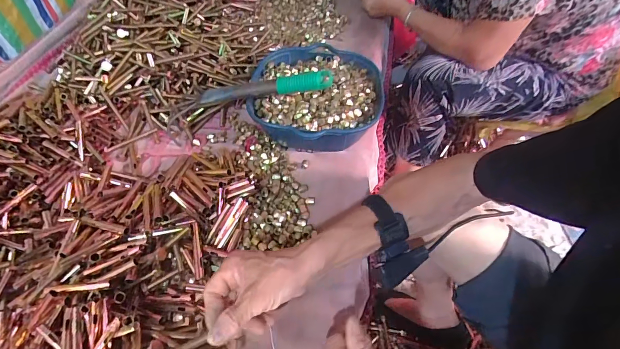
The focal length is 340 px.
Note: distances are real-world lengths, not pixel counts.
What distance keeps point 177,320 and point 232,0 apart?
839mm

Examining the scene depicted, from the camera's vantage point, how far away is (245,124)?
2.139 ft

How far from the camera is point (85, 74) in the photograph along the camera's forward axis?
715 mm

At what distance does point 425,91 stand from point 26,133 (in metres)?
0.774

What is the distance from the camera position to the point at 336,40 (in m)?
0.840

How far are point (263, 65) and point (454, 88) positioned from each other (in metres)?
0.420

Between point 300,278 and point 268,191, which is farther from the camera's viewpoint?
point 268,191

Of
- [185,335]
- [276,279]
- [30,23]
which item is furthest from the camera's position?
[30,23]

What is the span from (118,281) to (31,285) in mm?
134

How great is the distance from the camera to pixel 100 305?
0.389 m

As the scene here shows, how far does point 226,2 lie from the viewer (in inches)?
36.54

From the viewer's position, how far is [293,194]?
545mm

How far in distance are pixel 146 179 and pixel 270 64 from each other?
303mm

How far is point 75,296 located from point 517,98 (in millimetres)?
917

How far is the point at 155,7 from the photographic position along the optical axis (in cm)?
81.4

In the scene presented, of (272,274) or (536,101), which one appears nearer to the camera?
(272,274)

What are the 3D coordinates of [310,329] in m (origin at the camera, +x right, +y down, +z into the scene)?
(-0.001, 0.194, 0.425)

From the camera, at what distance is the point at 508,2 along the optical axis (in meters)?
0.662

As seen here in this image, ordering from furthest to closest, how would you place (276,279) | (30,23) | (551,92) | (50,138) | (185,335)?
(30,23)
(551,92)
(50,138)
(185,335)
(276,279)

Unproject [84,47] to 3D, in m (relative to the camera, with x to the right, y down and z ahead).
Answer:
(-0.478, -0.268, 0.696)

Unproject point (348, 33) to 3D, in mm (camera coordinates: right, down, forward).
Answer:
(97, -358, 878)

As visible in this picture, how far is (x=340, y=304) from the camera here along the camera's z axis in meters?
0.442

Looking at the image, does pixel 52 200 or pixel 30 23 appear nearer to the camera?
pixel 52 200
